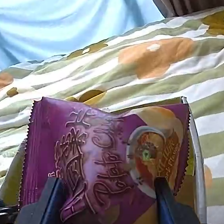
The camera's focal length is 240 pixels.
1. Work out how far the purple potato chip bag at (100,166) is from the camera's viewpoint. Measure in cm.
Approximately 10 cm.
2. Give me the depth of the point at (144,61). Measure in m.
Looks like 0.88 m.
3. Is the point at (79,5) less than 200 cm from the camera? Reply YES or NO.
YES
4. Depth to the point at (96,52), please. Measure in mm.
Roughly 1116 mm from the viewpoint.
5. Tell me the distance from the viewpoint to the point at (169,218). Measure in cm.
8 cm or so.
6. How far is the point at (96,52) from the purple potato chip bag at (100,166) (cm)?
Around 106 cm.
